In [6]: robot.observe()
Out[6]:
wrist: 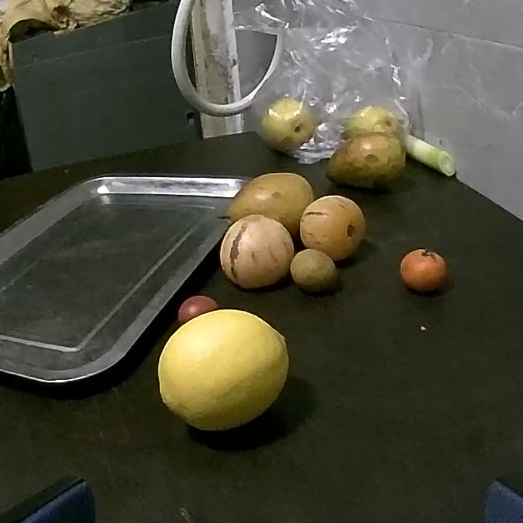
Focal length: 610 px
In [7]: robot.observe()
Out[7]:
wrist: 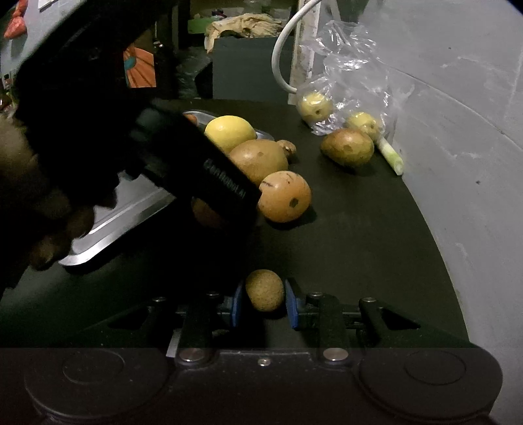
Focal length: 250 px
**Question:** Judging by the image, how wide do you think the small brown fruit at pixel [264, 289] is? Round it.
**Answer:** Somewhere near 2 cm.

